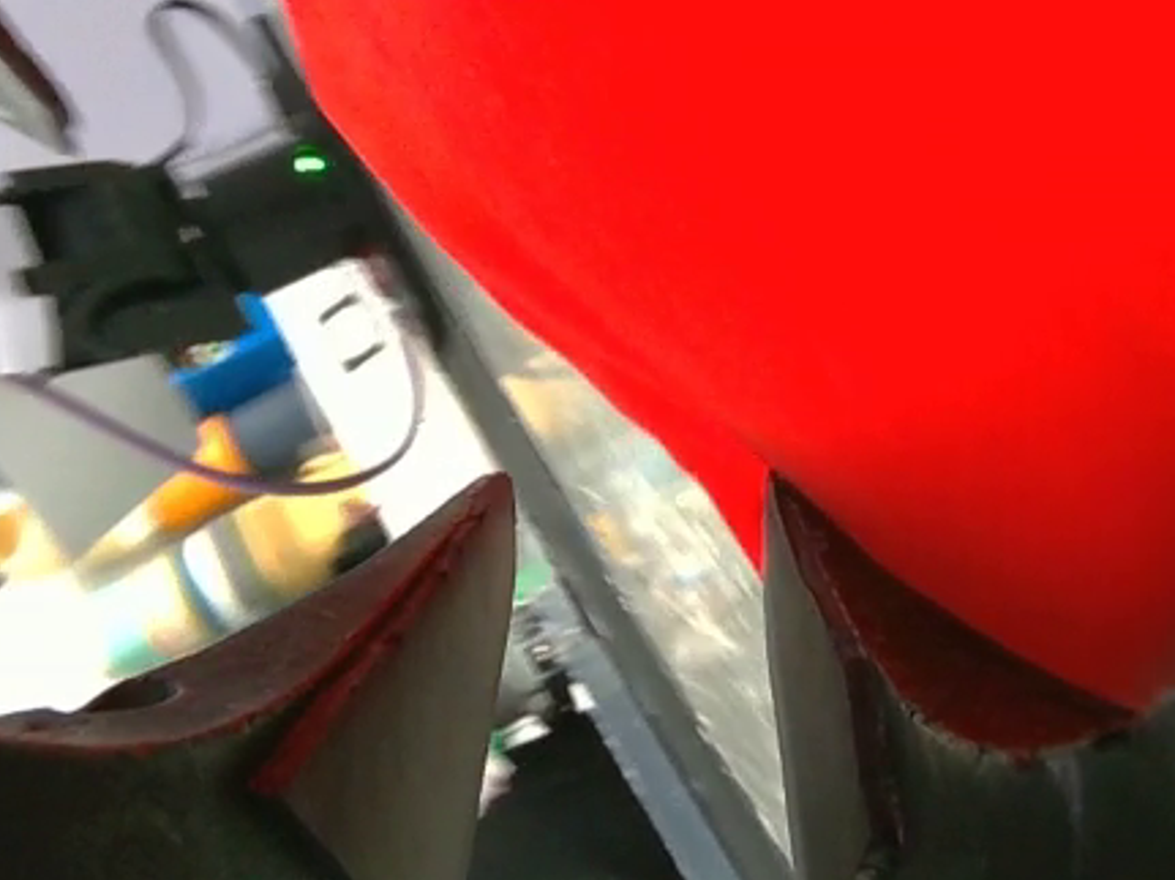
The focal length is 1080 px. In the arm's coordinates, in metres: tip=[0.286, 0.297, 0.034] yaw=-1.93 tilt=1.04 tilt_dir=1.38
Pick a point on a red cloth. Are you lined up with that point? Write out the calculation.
Red cloth: at (990, 126)
Going straight down, the gripper lands at: (743, 443)
Error right in the picture: about 0.017 m
Error up in the picture: about 0.074 m
Picture right, in the arm's axes = (cos(yaw), sin(yaw)) = (cos(-1.93), sin(-1.93)) = (-0.352, -0.936)
Picture up, in the arm's axes = (-sin(yaw), cos(yaw)) = (0.936, -0.352)
Move = error right * picture right + error up * picture up = 0.017 * (-0.352, -0.936) + 0.074 * (0.936, -0.352) = (0.063, -0.042) m
Target = tip + move = (0.286, 0.297) + (0.063, -0.042) = (0.349, 0.255) m
Length of the move = sqrt(0.063^2 + (-0.042)^2) = 0.076 m
Lined up (within 0.02 m)? 0.076 >= 0.02, so no
